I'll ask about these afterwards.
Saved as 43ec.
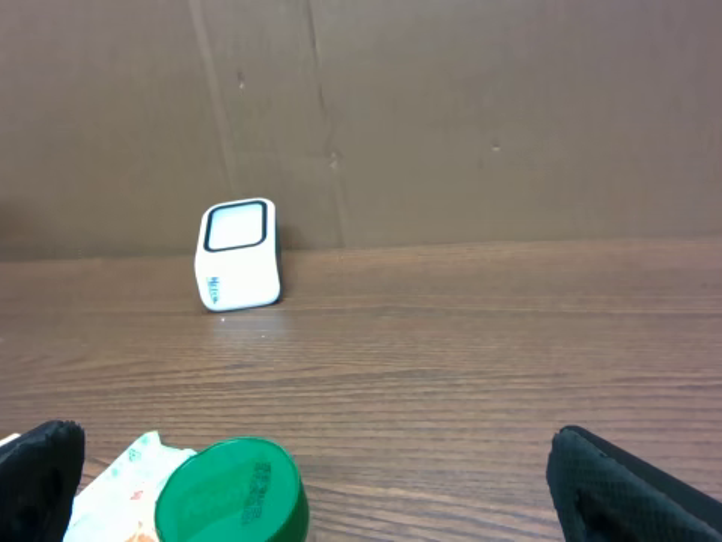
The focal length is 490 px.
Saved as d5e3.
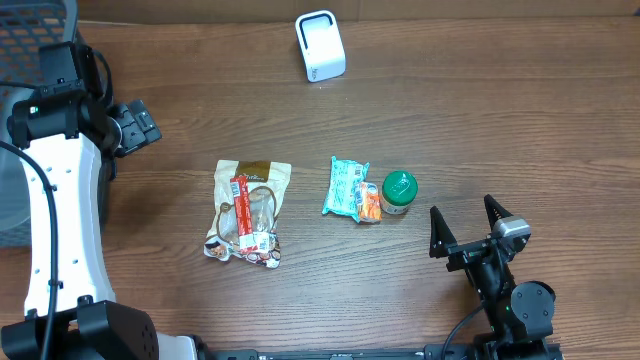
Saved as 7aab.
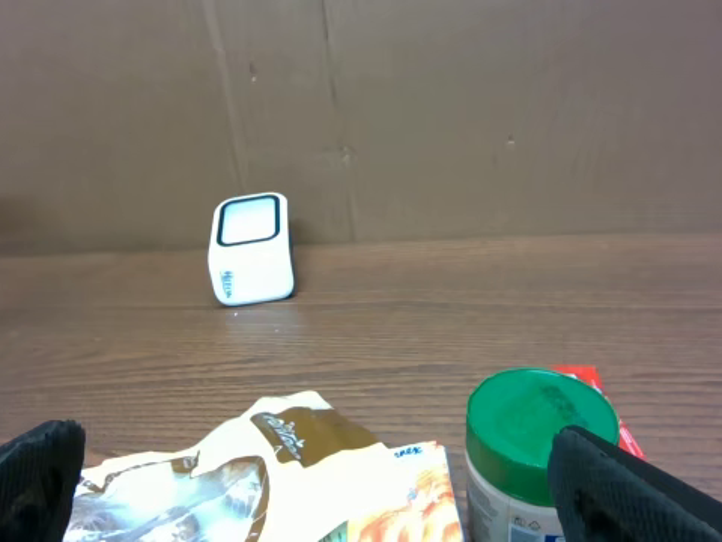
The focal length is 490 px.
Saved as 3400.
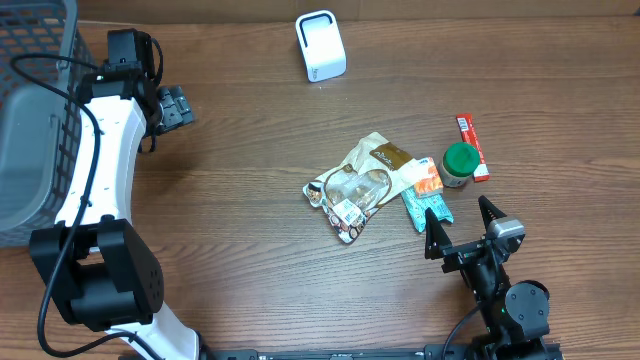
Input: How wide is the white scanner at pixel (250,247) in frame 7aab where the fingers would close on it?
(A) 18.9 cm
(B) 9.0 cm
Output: (B) 9.0 cm
